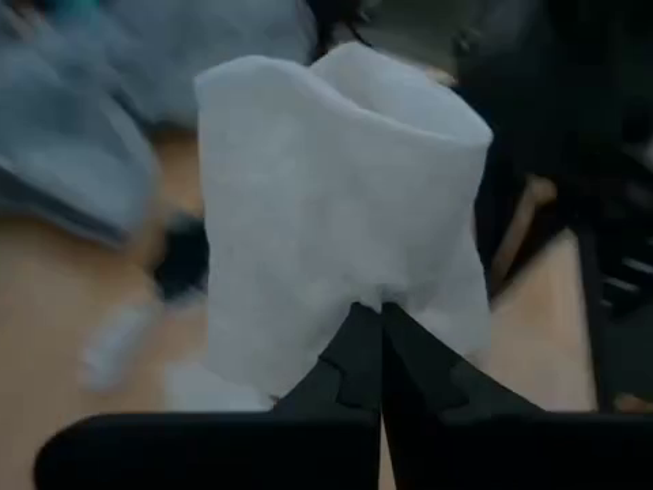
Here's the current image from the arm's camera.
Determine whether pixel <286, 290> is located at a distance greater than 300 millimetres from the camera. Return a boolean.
false
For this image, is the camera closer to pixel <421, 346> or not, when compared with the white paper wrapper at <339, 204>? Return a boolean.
true
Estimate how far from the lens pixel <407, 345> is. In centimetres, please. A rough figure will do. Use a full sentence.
The depth of pixel <407, 345> is 8 centimetres.
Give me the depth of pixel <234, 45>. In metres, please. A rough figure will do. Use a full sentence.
Pixel <234, 45> sits 0.42 metres from the camera.
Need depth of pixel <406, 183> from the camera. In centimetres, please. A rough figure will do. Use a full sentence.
From the lens, pixel <406, 183> is about 11 centimetres away.
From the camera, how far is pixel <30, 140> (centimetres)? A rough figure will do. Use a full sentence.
Looking through the camera, pixel <30, 140> is about 36 centimetres away.
